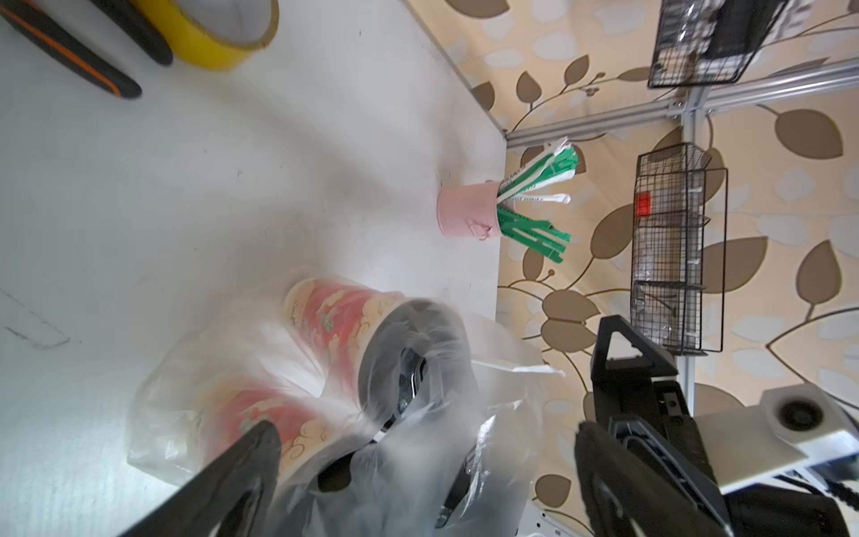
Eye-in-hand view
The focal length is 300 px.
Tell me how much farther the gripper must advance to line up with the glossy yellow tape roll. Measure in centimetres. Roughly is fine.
20cm
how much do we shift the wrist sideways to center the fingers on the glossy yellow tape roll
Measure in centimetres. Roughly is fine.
left by 17cm
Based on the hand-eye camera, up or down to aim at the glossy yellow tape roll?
up
